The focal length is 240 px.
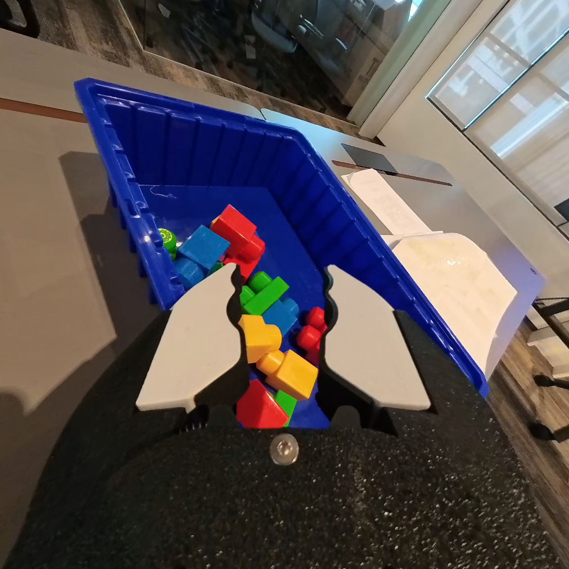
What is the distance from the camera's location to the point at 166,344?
77 mm

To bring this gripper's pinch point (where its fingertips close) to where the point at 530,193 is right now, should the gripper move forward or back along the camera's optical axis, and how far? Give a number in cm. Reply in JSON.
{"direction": "forward", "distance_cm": 250.3}

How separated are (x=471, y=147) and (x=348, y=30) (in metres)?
2.056

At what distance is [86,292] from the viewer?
0.216 metres

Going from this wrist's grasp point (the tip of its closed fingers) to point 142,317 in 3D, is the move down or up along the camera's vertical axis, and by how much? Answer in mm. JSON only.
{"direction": "down", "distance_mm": 41}

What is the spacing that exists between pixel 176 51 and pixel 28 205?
282.8cm

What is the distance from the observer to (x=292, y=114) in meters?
2.674

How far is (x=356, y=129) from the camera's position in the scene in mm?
3483

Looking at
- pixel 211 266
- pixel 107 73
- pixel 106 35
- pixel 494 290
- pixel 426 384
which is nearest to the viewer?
pixel 426 384

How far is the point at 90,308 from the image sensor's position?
8.34 inches

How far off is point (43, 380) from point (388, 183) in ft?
2.810

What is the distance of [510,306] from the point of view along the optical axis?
70.6cm

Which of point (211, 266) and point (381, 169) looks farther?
point (381, 169)

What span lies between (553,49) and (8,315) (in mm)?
4314

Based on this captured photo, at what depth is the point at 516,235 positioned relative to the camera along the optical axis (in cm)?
272.8

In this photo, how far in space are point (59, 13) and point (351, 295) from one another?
2.859 m

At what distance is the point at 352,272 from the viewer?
34.0 cm

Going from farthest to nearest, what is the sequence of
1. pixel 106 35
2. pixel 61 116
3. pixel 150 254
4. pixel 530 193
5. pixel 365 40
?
pixel 365 40 → pixel 530 193 → pixel 106 35 → pixel 61 116 → pixel 150 254

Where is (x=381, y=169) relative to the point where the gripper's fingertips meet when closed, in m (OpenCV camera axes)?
(0.321, -0.369, 0.643)

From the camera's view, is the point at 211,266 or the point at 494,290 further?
the point at 494,290

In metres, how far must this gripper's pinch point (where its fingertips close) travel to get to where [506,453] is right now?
0.113

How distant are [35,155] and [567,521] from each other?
284.9cm

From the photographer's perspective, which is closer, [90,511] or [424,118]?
[90,511]

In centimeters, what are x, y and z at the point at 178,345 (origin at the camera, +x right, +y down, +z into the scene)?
(-3.4, 2.0, 7.6)

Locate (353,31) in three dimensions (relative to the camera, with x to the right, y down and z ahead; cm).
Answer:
(85.7, -311.9, 294.4)

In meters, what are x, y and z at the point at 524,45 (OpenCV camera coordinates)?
(2.512, -2.499, 2.496)

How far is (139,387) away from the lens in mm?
64
